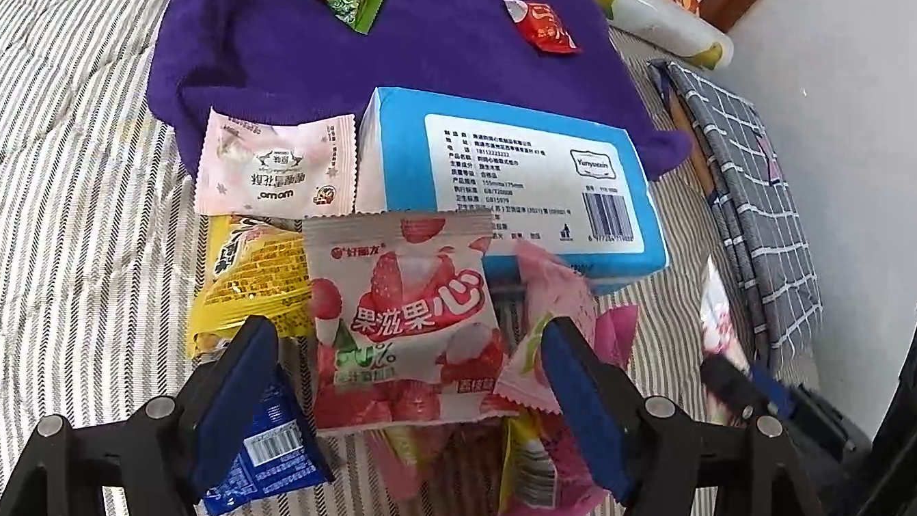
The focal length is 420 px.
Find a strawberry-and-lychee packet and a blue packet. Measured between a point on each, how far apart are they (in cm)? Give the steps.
Strawberry-and-lychee packet: pixel (402, 305), depth ≈ 12.7 cm
Blue packet: pixel (262, 455), depth ≈ 13.5 cm
Gap in the image plane ≈ 8.5 cm
Depth gap = 13.5 - 12.7 = 0.8 cm
Distance = √(gap in the image plane² + depth gap²) = √(8.5² + 0.8²) = 8.5 cm
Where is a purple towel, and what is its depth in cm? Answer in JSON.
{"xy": [402, 59], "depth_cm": 27.2}
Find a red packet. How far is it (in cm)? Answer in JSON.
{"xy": [543, 28], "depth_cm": 32.2}
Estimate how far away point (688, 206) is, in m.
0.321
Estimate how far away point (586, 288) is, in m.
0.160
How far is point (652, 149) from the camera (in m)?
0.269
